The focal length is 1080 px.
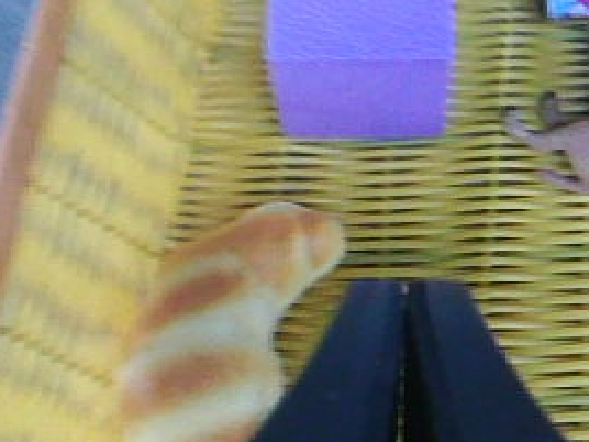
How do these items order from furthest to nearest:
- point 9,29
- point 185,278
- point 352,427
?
point 9,29 → point 185,278 → point 352,427

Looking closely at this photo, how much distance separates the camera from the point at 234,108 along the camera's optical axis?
0.41 metres

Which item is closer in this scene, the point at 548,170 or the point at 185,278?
the point at 185,278

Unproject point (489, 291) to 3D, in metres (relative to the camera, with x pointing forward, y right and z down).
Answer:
(0.362, 0.065, 0.024)

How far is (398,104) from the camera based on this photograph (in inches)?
14.39

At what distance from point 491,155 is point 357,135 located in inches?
1.93

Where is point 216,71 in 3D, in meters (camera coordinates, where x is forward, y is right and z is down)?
(0.416, -0.030, -0.057)

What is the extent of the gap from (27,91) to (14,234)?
0.05 meters

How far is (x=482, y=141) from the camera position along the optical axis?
38.7cm

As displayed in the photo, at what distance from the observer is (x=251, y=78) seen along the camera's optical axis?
41.3 cm

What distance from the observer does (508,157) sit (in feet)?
1.26

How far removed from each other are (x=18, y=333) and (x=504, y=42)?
0.661 ft

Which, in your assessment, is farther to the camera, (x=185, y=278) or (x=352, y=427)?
(x=185, y=278)

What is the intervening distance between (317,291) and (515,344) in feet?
0.23

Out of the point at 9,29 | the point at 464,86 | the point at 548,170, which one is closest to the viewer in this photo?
the point at 548,170

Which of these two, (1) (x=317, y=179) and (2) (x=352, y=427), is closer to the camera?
(2) (x=352, y=427)

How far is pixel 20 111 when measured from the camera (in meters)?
0.34

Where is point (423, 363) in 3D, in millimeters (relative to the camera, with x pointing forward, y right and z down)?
(95, 11, 12)

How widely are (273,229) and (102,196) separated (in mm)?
57

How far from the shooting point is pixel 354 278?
1.225 ft

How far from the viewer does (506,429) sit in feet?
0.28

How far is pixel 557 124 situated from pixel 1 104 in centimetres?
21.7

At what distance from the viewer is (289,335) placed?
36.9cm
